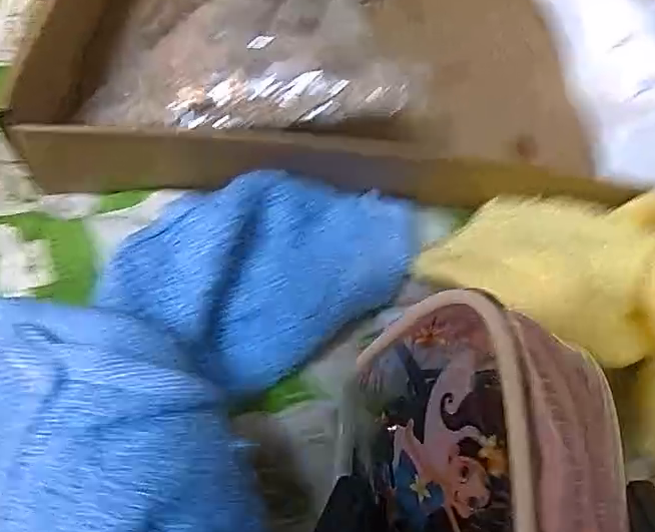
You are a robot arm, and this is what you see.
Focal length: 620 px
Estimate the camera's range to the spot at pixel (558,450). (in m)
0.079 metres.
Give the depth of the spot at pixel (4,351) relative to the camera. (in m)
0.114 metres.
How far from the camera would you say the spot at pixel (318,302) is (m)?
0.155 metres.
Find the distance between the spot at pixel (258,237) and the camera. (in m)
0.155 metres.
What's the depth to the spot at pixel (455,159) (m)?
0.155 metres.
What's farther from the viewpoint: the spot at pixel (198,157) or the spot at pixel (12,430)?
The spot at pixel (198,157).
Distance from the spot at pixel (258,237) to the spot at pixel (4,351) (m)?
0.068 metres.
